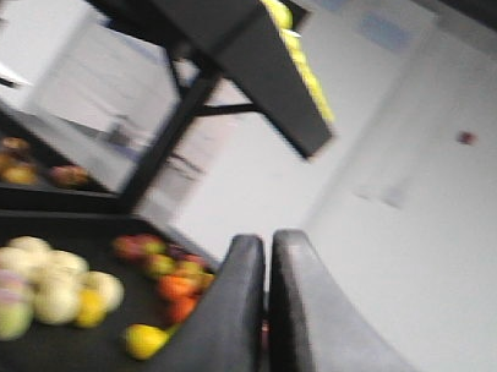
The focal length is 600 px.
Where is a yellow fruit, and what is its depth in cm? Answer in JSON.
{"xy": [91, 315], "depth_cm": 120.1}
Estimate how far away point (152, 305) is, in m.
1.54
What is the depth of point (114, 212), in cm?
154.5
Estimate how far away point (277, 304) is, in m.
0.11
